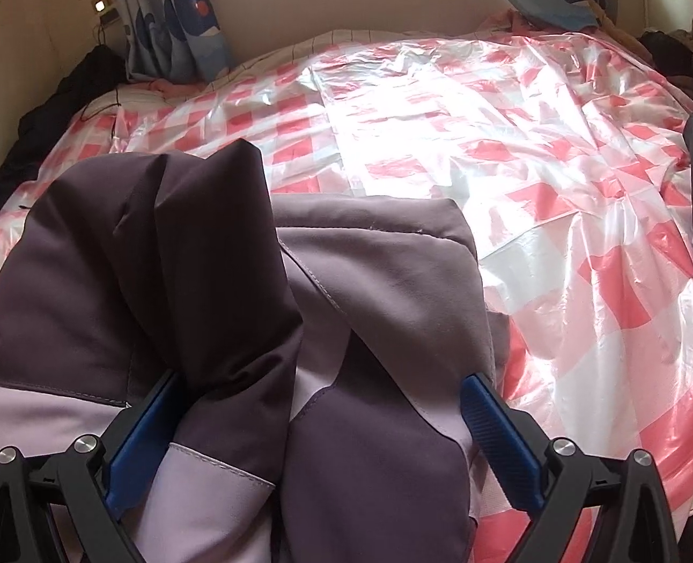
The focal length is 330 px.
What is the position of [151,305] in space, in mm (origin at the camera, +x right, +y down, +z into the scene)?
(-74, 9, 109)

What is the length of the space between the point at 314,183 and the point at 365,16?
2.484ft

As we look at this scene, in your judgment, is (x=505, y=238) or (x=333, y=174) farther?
(x=333, y=174)

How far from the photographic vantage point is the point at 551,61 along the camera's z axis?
0.427 metres

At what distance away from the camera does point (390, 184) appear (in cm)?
32.5

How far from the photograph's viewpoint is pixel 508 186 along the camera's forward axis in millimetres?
284

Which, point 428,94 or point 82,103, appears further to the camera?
point 82,103

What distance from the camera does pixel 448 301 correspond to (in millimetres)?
118

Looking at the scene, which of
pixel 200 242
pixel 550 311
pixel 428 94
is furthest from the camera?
pixel 428 94

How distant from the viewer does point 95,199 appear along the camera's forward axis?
10.4 cm

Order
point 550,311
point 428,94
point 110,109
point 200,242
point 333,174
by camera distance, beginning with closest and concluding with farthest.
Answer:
point 200,242 < point 550,311 < point 333,174 < point 428,94 < point 110,109

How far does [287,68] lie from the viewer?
63.6 cm

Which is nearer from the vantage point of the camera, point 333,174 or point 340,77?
point 333,174

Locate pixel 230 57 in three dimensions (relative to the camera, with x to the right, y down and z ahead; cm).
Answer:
(-33.4, -68.5, 78.0)

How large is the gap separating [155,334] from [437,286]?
0.110m

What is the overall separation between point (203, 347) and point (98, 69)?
3.822 feet

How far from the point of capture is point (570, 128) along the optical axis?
337mm

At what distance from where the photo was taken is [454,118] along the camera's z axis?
15.70 inches

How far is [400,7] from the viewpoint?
703 mm

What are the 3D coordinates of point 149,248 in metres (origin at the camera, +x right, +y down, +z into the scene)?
(-0.072, -0.012, 0.104)

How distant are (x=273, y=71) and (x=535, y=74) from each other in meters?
0.590

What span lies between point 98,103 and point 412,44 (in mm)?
852

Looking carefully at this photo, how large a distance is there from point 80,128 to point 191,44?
400 mm
